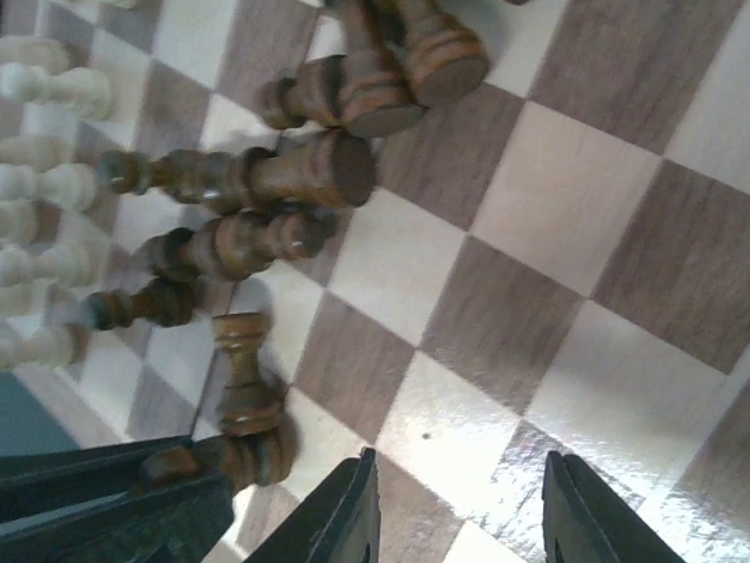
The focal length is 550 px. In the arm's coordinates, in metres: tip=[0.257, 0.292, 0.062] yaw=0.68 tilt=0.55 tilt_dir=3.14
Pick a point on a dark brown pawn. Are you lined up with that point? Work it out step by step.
Dark brown pawn: pixel (163, 303)
Going straight down, the gripper lands at: (519, 429)
Gap right in the image ≈ -0.107 m
Gap up in the image ≈ 0.024 m
Image right, in the arm's axes = (cos(yaw), sin(yaw)) = (cos(0.68), sin(0.68)) = (0.778, 0.629)
Image up, in the arm's axes = (-sin(yaw), cos(yaw)) = (-0.629, 0.778)
Move = gap right · image right + gap up · image up = -0.107 · (0.778, 0.629) + 0.024 · (-0.629, 0.778) = (-0.098, -0.049) m
Target = tip + move = (0.257, 0.292) + (-0.098, -0.049) = (0.159, 0.243) m
Distance to move = √((-0.098)² + (-0.049)²) = 0.110 m
Lined up (within 0.02 m)? 0.110 ≥ 0.02, so no
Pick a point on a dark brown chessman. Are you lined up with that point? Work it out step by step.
Dark brown chessman: pixel (448, 64)
Going straight down, the gripper lands at: (519, 429)
Gap right in the image ≈ -0.010 m
Gap up in the image ≈ 0.075 m
Image right, in the arm's axes = (cos(yaw), sin(yaw)) = (cos(0.68), sin(0.68)) = (0.778, 0.629)
Image up, in the arm's axes = (-sin(yaw), cos(yaw)) = (-0.629, 0.778)
Move = gap right · image right + gap up · image up = -0.010 · (0.778, 0.629) + 0.075 · (-0.629, 0.778) = (-0.055, 0.052) m
Target = tip + move = (0.257, 0.292) + (-0.055, 0.052) = (0.202, 0.344) m
Distance to move = √((-0.055)² + 0.052²) = 0.076 m
Lined up (within 0.02 m)? 0.076 ≥ 0.02, so no
